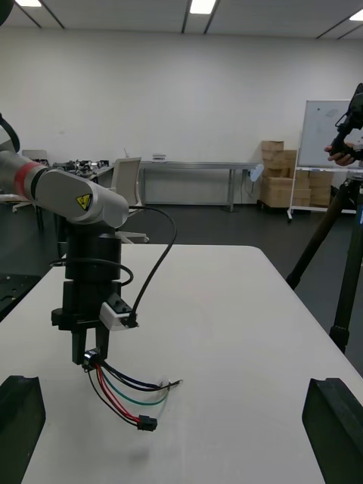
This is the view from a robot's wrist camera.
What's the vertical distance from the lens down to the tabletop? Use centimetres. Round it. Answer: 37 centimeters
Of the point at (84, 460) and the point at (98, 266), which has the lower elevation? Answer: The point at (84, 460)
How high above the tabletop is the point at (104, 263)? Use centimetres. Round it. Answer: 21 centimeters
